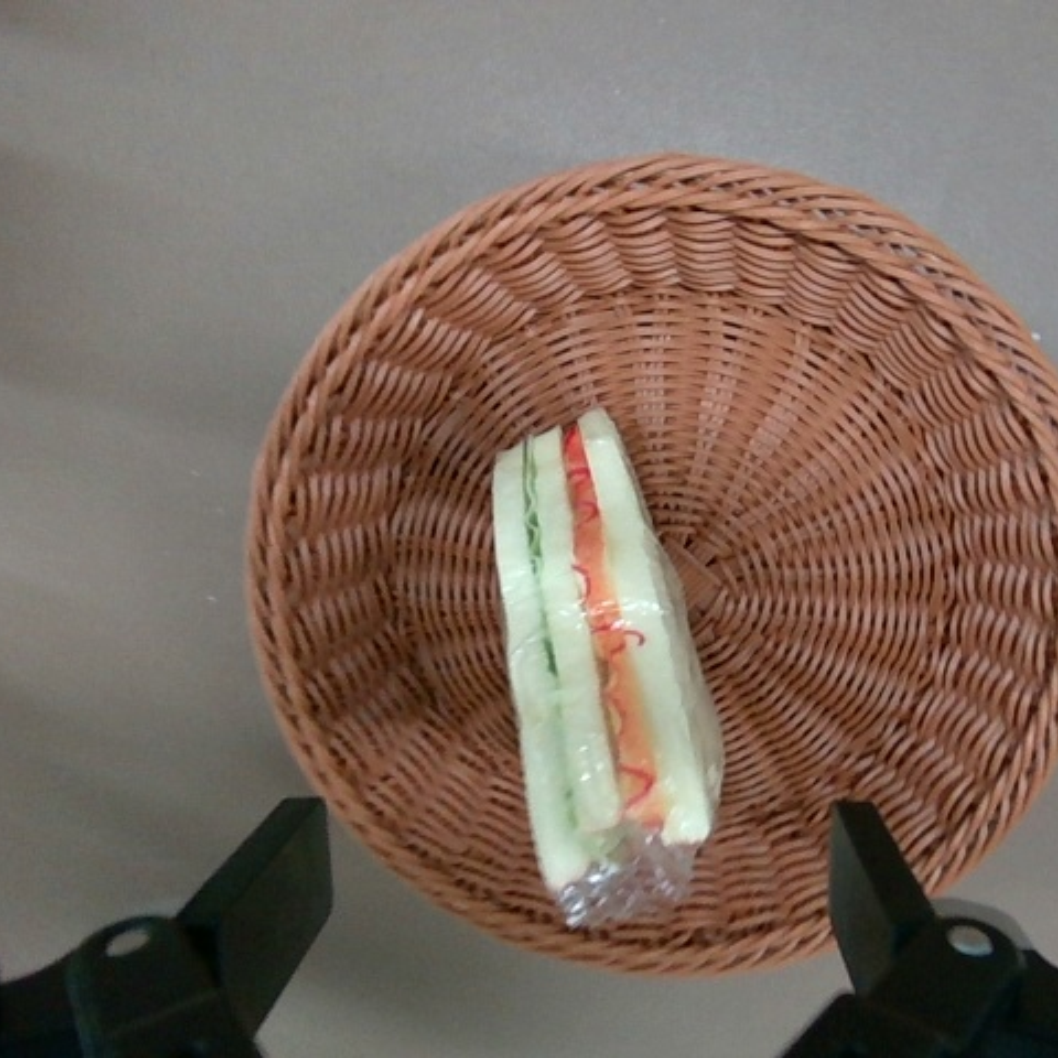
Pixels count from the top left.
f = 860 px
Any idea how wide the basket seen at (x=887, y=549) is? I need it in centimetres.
My estimate is 28.6 centimetres.

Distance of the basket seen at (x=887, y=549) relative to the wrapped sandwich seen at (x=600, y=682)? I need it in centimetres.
They're about 13.1 centimetres apart.

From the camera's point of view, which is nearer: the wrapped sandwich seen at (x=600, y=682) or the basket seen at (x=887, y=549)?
That would be the wrapped sandwich.

